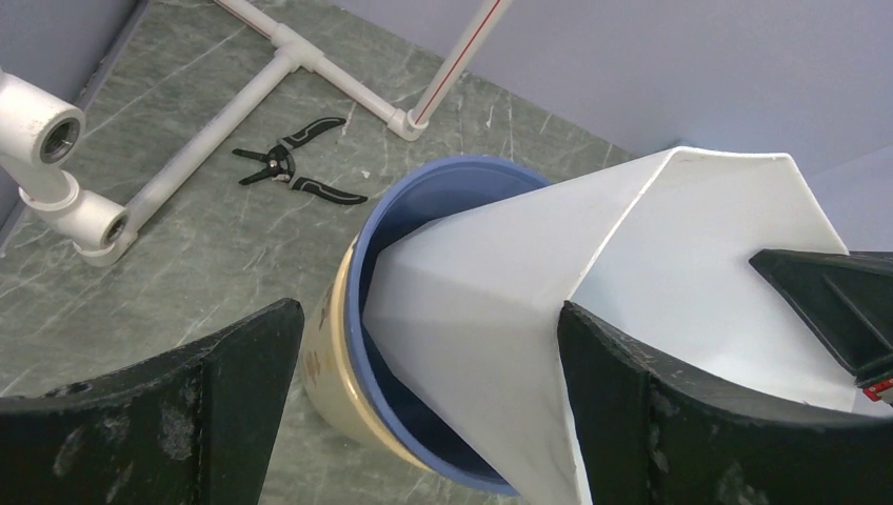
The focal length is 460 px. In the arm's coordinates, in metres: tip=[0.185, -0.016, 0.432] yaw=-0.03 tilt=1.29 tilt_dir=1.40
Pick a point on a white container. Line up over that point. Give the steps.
White container: at (631, 241)
Going straight down, the gripper lands at: (271, 392)
Error right in the picture ≈ 0.159 m
Error up in the picture ≈ 0.073 m
Picture right, in the arm's axes = (cos(yaw), sin(yaw)) = (cos(-0.03), sin(-0.03)) = (1.000, -0.030)
Picture up, in the arm's axes = (-sin(yaw), cos(yaw)) = (0.030, 1.000)
Move = error right * picture right + error up * picture up = 0.159 * (1.000, -0.030) + 0.073 * (0.030, 1.000) = (0.161, 0.068) m
Target = tip + move = (0.185, -0.016) + (0.161, 0.068) = (0.346, 0.052) m
Length of the move = sqrt(0.161^2 + 0.068^2) = 0.175 m
Already lined up (within 0.02 m)? 0.175 >= 0.02, so no
